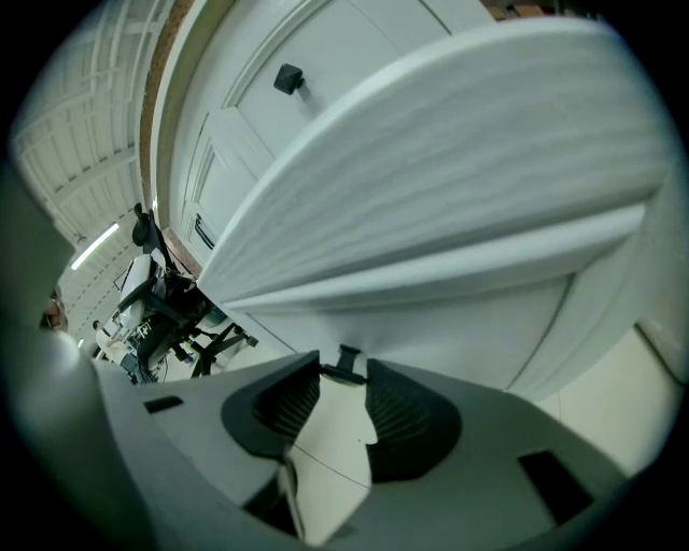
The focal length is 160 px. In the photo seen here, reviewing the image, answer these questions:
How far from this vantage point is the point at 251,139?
171 millimetres

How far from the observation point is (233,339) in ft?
2.797

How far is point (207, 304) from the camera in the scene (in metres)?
0.880

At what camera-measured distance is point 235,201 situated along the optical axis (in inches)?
10.43

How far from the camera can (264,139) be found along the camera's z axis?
0.553ft

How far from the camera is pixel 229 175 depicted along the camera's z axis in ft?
0.743

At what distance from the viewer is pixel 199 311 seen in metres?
0.785

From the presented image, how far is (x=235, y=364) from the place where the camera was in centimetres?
83.0
